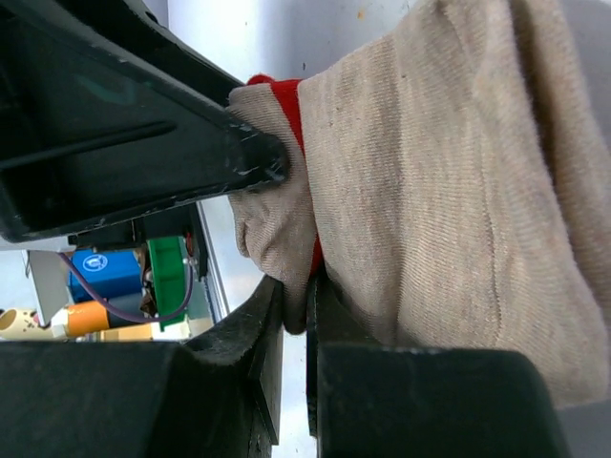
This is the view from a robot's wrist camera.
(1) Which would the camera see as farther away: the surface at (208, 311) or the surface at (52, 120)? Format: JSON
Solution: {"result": "surface at (208, 311)"}
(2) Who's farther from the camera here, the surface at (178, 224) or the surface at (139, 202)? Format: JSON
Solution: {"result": "surface at (178, 224)"}
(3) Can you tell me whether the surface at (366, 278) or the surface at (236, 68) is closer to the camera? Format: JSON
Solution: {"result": "surface at (366, 278)"}
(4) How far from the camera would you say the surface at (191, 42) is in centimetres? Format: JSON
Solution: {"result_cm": 38.6}
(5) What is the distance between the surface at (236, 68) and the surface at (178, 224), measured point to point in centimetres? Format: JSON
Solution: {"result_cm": 31.4}
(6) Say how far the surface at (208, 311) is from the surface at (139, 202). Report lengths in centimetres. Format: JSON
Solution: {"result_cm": 42.8}
